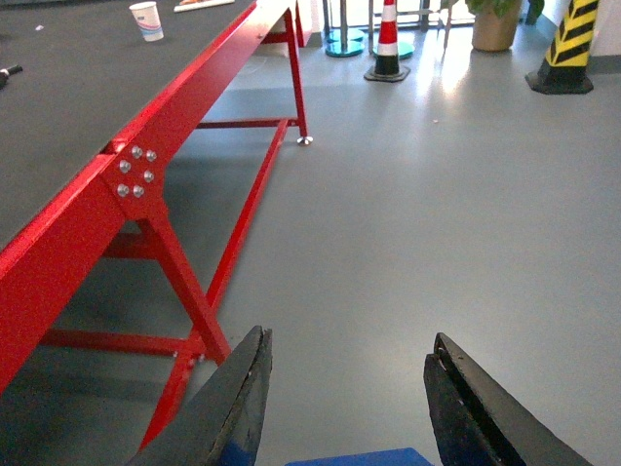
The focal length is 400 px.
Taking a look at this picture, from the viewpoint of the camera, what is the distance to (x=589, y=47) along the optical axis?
2296mm

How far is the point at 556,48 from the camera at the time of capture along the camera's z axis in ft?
7.757

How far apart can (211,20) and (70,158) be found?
791 mm

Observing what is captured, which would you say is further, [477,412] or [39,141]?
[39,141]

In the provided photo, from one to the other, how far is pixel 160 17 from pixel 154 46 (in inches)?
13.78

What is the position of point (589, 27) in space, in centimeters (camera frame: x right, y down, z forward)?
(160.6, -118.5, 224.5)

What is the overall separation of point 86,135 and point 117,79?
0.283m

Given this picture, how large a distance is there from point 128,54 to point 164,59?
134mm

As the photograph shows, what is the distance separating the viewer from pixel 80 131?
0.694 metres

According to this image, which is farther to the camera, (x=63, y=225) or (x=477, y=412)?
(x=63, y=225)

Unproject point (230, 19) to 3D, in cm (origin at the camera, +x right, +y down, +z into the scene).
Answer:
(-23.9, -64.0, 119.4)

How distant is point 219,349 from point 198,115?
0.609 m

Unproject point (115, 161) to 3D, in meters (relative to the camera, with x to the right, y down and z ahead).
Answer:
(-0.305, -0.112, 0.624)

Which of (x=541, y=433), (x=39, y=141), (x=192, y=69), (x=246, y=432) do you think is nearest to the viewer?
(x=541, y=433)

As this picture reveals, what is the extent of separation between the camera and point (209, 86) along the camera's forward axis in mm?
961

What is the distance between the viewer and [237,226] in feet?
4.972

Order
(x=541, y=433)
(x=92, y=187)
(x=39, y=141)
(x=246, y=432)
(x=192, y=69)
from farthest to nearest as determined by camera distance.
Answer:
1. (x=192, y=69)
2. (x=39, y=141)
3. (x=92, y=187)
4. (x=246, y=432)
5. (x=541, y=433)

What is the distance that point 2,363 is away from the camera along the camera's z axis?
440mm

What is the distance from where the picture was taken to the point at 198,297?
3.043 ft

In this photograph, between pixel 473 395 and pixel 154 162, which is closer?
pixel 473 395

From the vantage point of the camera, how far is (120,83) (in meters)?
0.868

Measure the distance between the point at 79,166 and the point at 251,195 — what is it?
1.072 m

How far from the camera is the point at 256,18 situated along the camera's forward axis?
130.0cm
